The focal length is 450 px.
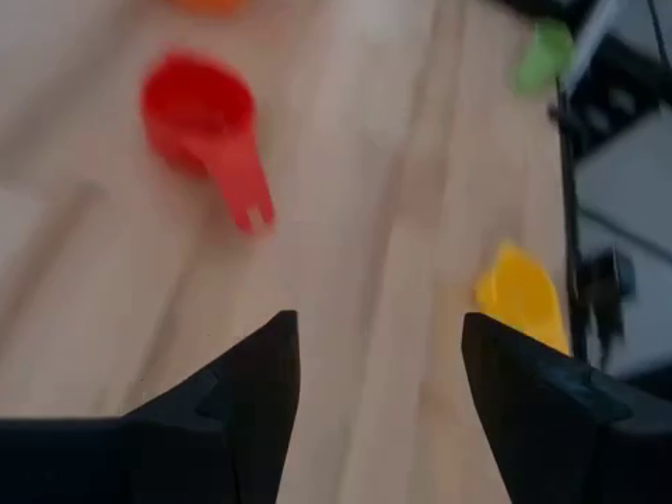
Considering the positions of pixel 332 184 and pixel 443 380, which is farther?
pixel 332 184

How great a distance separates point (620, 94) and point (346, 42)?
0.50 meters

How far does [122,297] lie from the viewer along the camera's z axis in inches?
11.21

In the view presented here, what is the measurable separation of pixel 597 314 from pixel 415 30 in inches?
14.61

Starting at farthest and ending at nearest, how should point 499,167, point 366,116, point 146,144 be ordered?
point 499,167, point 366,116, point 146,144

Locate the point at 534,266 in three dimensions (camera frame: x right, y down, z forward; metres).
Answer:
(0.173, 0.013, 0.390)

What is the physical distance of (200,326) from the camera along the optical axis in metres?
0.29

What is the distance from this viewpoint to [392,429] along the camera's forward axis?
31.4 cm

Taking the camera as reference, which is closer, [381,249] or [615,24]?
[381,249]

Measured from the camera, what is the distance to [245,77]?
1.310 ft

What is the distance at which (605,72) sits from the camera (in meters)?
0.68

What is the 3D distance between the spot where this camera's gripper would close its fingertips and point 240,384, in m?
0.05

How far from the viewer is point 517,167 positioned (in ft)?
1.62

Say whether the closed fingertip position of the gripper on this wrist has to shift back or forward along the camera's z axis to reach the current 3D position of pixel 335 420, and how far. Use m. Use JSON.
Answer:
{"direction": "forward", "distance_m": 0.193}

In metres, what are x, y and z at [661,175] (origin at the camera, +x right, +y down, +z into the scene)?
(1.822, -0.428, 2.471)

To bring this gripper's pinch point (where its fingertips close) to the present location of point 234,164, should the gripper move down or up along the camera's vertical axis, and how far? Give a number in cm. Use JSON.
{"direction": "up", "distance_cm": 7.8}

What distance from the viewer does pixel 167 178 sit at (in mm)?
330

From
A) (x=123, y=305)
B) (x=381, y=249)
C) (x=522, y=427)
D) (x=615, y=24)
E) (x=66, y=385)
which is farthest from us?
(x=615, y=24)

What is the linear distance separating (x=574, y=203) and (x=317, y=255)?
331mm

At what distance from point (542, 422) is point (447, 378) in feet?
0.96

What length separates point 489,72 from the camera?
554mm

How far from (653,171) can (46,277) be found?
2.95 metres

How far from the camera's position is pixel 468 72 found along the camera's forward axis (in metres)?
0.54

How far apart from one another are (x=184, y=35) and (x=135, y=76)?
0.07m

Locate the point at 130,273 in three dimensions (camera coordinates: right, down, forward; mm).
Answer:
(-131, 14, 293)

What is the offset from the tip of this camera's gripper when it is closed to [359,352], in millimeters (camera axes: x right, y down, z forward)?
(4, 53, 221)
